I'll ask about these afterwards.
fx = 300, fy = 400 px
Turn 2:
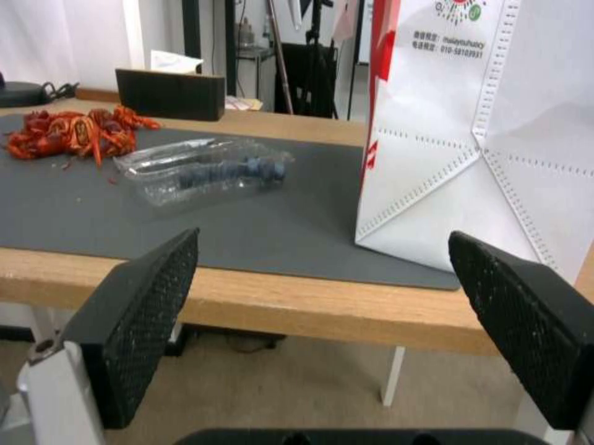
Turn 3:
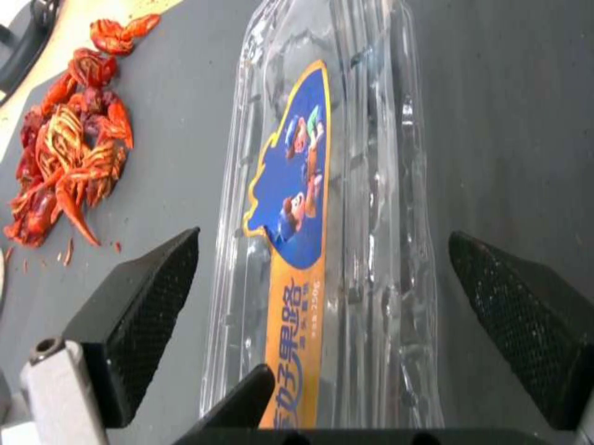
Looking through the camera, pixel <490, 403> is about 11.8 cm away.
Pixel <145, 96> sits 30.8 cm from the camera.
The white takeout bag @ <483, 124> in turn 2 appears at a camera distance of 26.3 cm.
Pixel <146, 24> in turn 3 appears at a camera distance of 34.4 cm.
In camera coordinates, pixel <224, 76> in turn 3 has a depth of 25.6 cm.
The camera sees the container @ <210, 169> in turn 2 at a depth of 42.7 cm.
